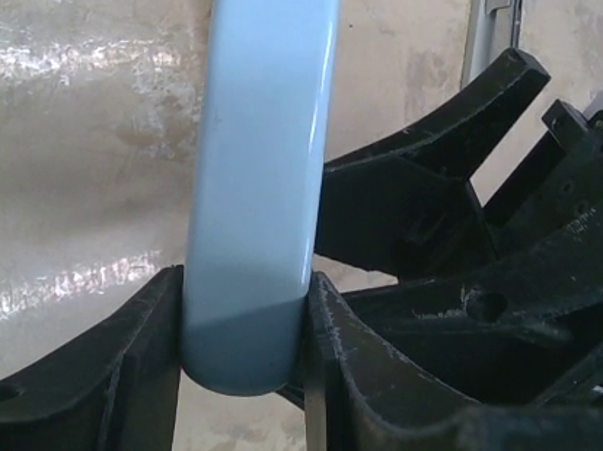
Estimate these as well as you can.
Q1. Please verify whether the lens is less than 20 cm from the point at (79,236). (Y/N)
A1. N

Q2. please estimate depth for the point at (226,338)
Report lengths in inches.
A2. It's about 4.8 in away.

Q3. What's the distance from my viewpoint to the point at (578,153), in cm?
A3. The camera is 17.0 cm from the point at (578,153).

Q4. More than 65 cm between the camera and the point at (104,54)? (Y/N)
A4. N

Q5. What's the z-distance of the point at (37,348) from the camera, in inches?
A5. Depth: 10.7 in.

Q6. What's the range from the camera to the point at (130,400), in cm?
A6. Depth: 8.4 cm.

